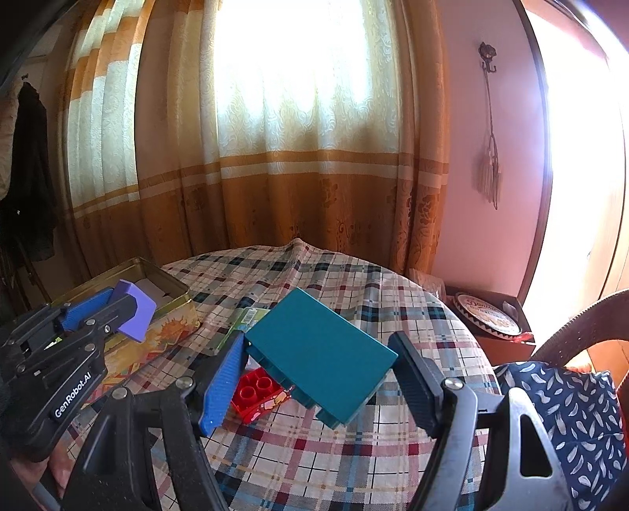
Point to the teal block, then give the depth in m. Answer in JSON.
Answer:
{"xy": [320, 353], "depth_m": 0.101}

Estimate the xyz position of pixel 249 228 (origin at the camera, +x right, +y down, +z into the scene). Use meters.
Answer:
(-0.211, -0.132, 0.720)

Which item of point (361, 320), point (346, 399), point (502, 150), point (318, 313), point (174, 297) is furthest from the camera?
point (502, 150)

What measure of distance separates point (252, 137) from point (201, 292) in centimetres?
51.5

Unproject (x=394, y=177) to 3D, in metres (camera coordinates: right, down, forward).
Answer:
(0.192, -0.235, 0.552)

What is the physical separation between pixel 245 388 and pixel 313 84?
0.69m

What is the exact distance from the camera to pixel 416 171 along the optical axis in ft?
1.72

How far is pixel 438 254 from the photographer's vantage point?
2.402 ft

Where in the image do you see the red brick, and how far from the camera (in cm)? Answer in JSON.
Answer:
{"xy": [257, 389], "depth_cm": 17.0}

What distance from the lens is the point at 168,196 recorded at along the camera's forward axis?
0.66m

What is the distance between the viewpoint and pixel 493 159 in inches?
21.48

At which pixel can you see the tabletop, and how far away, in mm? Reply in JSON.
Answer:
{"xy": [393, 298], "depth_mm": 293}

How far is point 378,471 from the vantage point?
116mm

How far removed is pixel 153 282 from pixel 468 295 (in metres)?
0.86

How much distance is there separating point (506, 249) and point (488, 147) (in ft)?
1.20

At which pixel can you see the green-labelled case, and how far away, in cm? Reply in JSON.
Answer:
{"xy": [248, 317], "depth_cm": 24.5}

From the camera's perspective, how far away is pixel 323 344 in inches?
4.07

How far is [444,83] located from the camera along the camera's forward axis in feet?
1.27

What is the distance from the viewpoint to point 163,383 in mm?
186

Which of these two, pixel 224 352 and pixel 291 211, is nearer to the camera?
pixel 224 352

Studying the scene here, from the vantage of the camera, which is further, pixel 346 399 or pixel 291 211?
pixel 291 211
